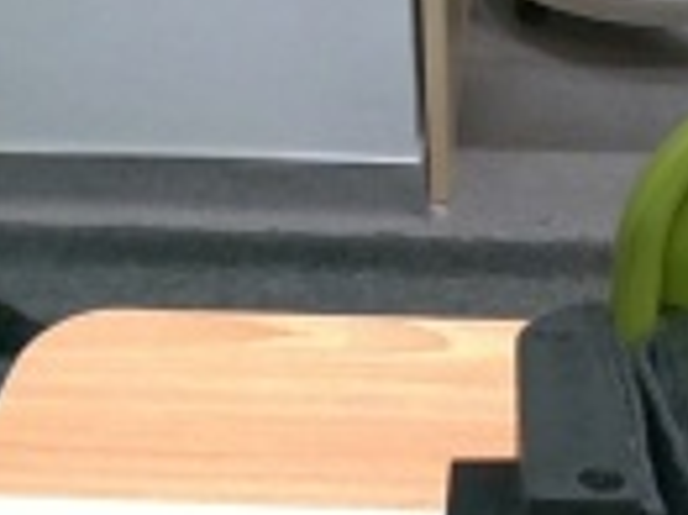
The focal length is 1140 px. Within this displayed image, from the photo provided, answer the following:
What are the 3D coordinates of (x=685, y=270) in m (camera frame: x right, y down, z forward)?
(0.039, 0.001, 0.124)

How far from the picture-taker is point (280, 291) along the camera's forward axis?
1374mm

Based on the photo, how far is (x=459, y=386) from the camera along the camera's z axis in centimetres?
33.7

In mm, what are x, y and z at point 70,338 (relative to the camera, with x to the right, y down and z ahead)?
(-83, 26, 370)

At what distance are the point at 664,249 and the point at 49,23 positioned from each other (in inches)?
51.96

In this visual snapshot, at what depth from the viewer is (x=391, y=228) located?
4.713 feet

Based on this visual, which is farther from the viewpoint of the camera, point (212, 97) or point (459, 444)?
point (212, 97)

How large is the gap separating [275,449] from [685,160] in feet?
0.736

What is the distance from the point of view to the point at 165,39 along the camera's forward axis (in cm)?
135.4

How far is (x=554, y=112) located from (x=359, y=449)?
137.0 cm

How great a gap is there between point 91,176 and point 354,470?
4.006 ft

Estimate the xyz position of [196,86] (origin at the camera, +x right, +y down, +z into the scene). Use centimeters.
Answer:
(-16.5, -19.7, 138.9)

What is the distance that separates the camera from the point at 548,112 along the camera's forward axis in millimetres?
1631

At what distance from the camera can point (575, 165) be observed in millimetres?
1519

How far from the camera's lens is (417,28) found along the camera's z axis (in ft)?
4.277

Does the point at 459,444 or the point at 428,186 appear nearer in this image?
the point at 459,444

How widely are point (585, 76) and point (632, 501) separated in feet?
5.541

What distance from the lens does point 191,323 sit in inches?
14.60

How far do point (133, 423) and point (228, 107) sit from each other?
1090 mm

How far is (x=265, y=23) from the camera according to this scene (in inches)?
52.06
